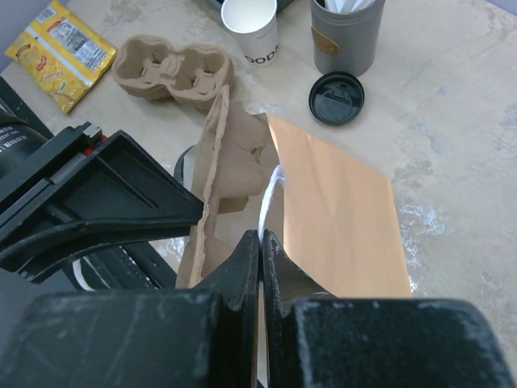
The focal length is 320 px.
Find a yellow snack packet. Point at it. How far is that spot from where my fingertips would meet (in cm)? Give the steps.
Where the fingertips would meet: pixel (261, 237), depth: about 14.9 cm
Yellow snack packet: pixel (60, 52), depth: about 66.5 cm
Ahead = object depth - fingertip depth = 66.5 - 14.9 = 51.6 cm
Right of the fingertips: about -43.1 cm
Down from the fingertips: about -32.7 cm
Total distance = sqrt(ahead^2 + right^2 + down^2) = sqrt(51.6^2 + (-43.1)^2 + (-32.7)^2) = 74.8 cm
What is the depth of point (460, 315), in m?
0.032
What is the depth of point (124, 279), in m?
0.553
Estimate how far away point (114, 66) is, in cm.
56.1
